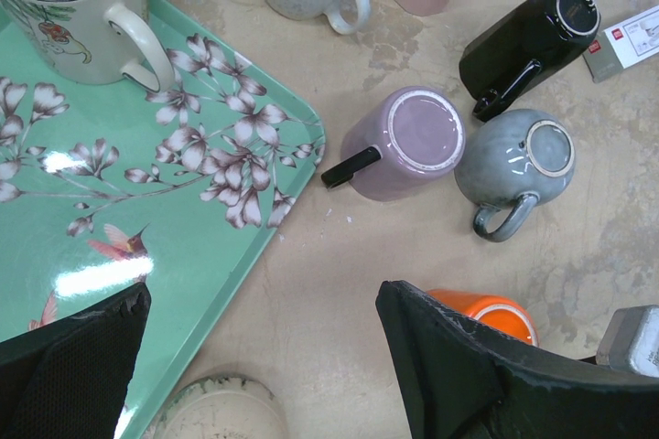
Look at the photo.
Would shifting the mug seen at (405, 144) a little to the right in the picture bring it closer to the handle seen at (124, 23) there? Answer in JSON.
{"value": "no"}

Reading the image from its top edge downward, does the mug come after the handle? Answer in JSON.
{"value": "yes"}

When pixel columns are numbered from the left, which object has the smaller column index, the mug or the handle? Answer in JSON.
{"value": "the handle"}

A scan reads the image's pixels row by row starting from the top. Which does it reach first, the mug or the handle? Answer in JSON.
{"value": "the handle"}

